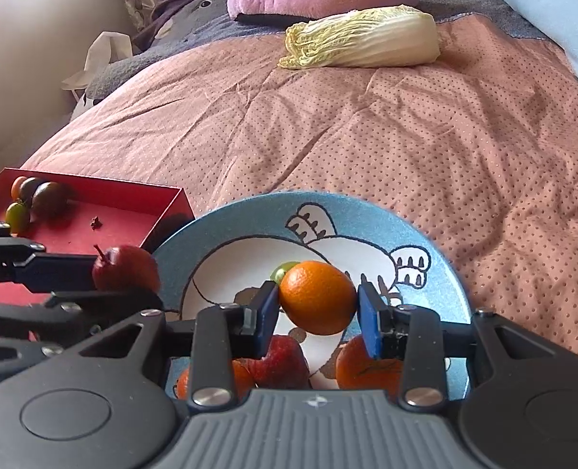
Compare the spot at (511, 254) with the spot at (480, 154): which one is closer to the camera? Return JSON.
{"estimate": "spot at (511, 254)"}

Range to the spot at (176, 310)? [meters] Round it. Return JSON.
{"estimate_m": 0.22}

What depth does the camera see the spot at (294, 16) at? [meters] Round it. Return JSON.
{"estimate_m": 0.49}

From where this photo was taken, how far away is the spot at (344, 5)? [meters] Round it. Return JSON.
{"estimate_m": 0.44}

